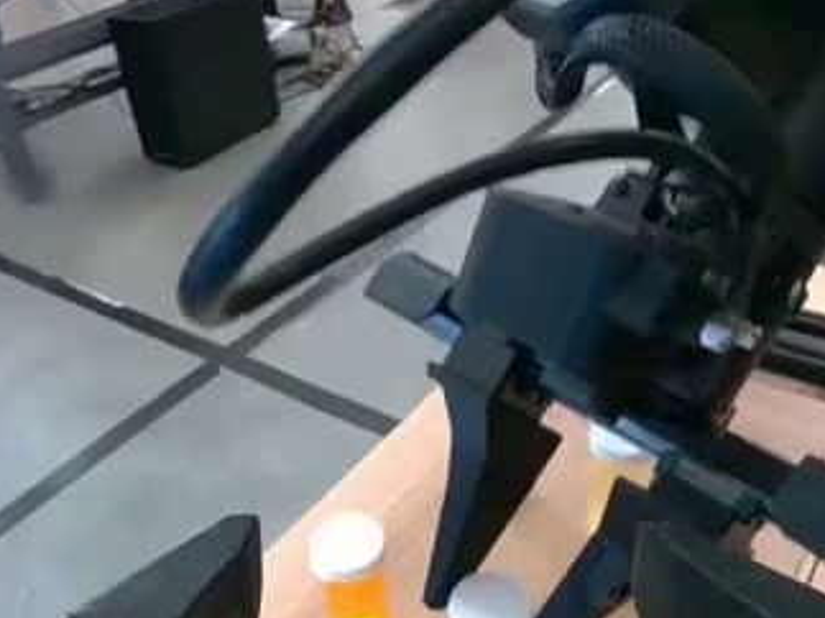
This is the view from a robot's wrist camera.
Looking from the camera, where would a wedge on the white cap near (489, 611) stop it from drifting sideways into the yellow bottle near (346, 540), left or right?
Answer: Left.
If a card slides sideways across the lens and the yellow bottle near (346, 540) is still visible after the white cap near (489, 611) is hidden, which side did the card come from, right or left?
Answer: Right.
